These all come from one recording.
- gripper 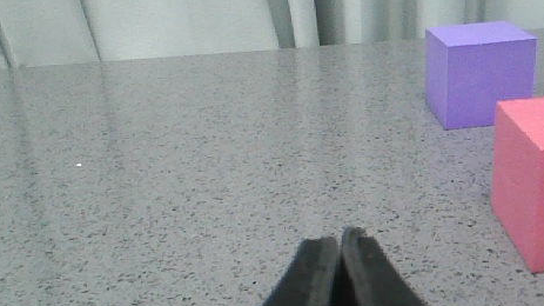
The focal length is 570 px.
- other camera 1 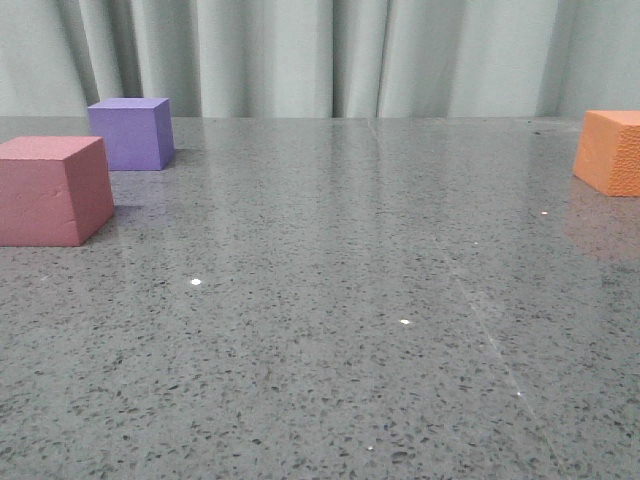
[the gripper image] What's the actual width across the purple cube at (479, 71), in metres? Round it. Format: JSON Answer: {"result_m": 0.08}
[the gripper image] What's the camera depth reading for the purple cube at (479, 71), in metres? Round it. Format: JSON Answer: {"result_m": 0.39}
